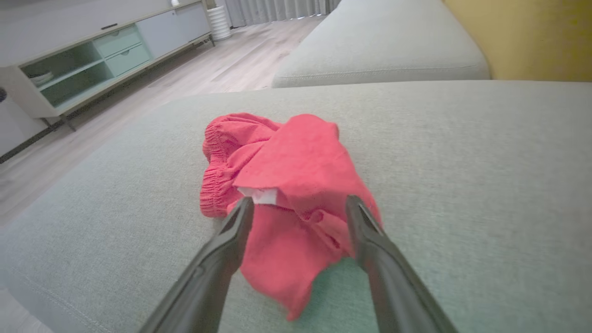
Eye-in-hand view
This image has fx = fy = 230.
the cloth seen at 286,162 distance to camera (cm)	16.2
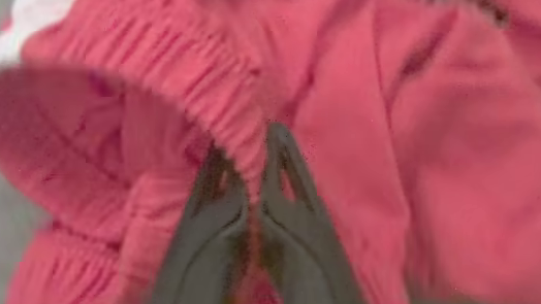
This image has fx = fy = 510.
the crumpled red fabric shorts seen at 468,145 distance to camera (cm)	13.9
